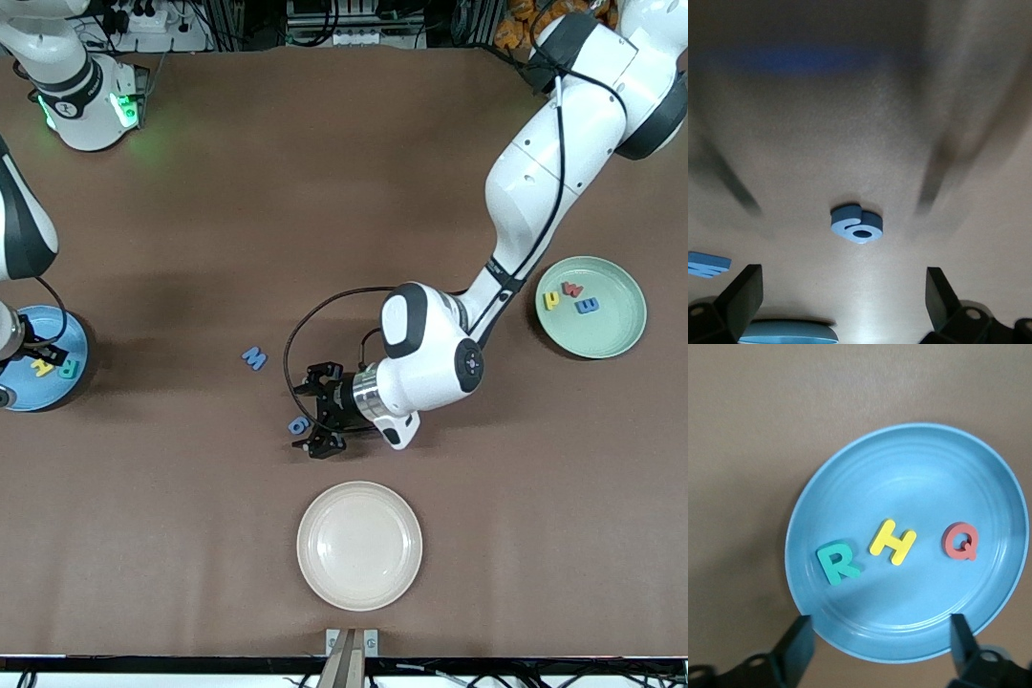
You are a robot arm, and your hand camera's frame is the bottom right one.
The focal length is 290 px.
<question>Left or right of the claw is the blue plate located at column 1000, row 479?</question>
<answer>right</answer>
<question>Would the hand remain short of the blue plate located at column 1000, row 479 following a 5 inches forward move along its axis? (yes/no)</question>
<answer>no</answer>
